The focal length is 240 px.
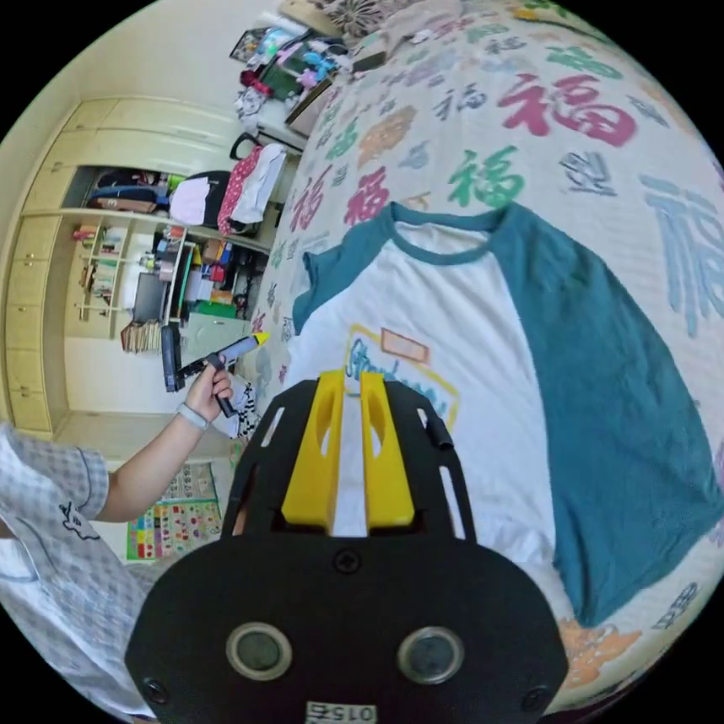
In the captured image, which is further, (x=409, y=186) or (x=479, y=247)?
(x=409, y=186)

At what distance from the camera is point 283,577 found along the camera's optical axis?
1.44 inches

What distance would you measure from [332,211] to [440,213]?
1.024ft

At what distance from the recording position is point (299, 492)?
0.202 ft

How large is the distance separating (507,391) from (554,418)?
0.169 ft

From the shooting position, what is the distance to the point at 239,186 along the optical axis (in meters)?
1.17

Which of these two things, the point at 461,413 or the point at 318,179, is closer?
the point at 461,413

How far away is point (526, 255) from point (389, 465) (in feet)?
0.78

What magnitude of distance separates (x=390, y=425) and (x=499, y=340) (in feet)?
0.60

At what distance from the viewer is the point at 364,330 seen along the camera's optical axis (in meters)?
0.36

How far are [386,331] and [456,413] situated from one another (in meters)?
0.15

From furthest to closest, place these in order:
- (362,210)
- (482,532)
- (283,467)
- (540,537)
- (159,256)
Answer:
(159,256), (362,210), (482,532), (540,537), (283,467)

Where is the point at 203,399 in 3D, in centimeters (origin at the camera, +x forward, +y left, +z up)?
(39.0, 30.3, -6.7)

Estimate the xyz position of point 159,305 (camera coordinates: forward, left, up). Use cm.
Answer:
(184.9, 203.3, 62.0)

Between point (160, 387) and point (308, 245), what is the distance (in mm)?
2720

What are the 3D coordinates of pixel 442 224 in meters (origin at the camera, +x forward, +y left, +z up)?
(0.266, -0.103, 0.176)

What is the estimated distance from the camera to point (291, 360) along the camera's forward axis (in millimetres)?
533

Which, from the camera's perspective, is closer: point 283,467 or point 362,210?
point 283,467

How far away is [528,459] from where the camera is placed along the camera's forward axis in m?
0.17

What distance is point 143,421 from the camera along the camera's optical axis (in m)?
1.99

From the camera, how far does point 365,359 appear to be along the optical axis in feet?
1.16

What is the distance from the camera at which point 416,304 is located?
11.52 inches

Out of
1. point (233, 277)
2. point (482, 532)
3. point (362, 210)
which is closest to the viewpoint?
point (482, 532)
